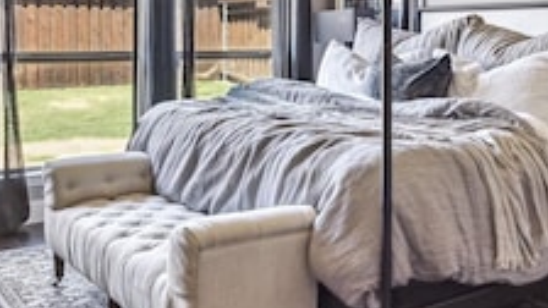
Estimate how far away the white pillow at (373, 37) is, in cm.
464.8
